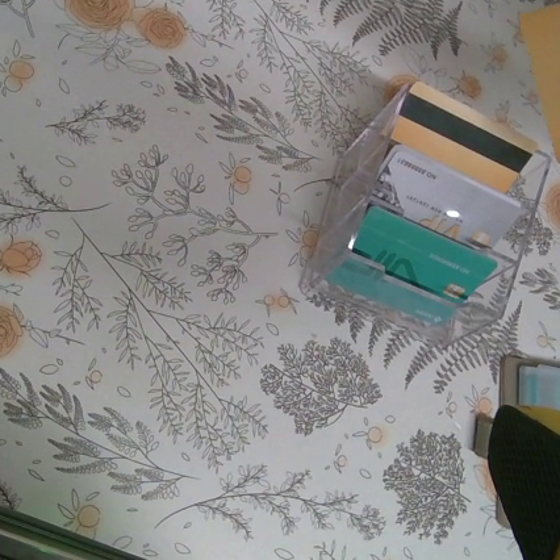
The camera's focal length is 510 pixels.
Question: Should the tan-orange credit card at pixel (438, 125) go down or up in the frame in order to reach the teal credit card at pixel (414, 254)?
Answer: down

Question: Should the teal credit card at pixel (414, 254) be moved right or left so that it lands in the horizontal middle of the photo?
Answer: left

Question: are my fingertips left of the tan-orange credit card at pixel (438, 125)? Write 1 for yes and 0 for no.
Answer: 1

